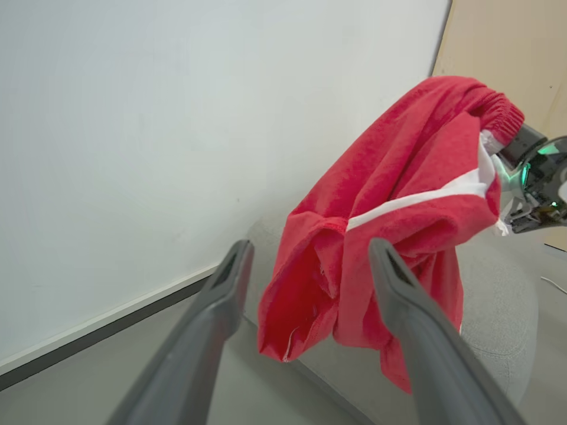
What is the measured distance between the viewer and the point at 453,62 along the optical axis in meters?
1.339

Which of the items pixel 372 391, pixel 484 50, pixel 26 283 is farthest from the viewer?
pixel 484 50

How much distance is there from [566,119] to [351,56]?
0.942 meters

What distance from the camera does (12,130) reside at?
457mm

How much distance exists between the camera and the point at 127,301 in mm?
699

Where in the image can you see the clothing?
(398,195)

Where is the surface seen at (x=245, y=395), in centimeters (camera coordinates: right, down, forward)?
(-8.2, 40.0, 61.2)

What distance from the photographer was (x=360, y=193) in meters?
0.177

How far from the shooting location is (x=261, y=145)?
2.766 ft

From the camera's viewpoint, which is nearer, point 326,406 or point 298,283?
point 298,283

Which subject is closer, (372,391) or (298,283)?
(298,283)

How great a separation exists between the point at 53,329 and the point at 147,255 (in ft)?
0.751

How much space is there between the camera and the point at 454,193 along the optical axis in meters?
0.142

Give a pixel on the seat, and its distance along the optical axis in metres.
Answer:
(493, 307), 0.423 metres

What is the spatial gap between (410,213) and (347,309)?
67 millimetres

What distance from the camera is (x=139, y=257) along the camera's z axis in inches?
26.86

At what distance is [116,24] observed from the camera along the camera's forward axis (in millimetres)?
509

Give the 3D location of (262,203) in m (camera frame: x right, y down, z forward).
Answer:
(-0.064, -0.028, 0.928)

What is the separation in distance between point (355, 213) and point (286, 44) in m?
0.750
